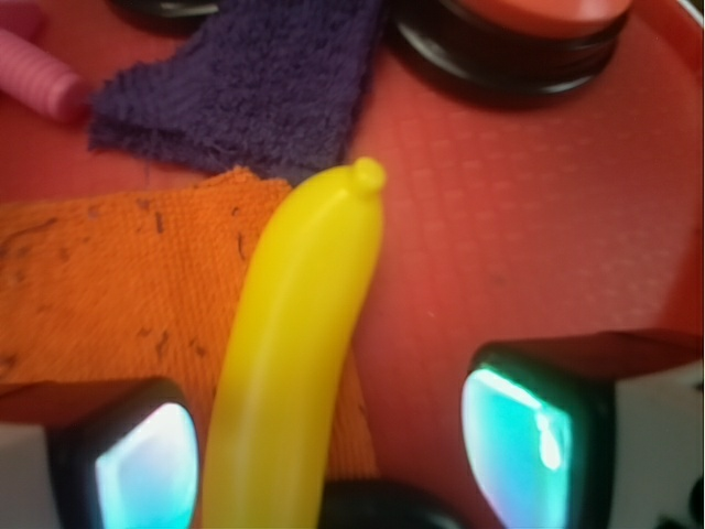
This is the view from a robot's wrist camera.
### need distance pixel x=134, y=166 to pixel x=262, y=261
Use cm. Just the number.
6.1

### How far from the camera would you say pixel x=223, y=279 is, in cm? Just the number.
9.5

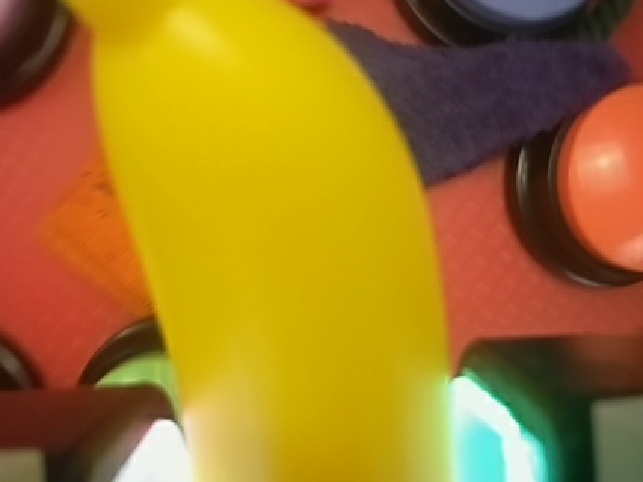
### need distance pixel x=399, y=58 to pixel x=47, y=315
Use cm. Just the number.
17.2

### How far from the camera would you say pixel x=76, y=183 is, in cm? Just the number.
18.4

